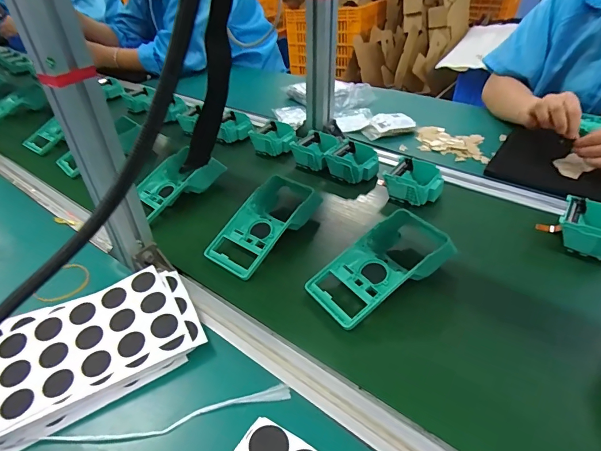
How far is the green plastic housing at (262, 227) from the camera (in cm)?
55.5
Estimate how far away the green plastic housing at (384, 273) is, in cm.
46.9
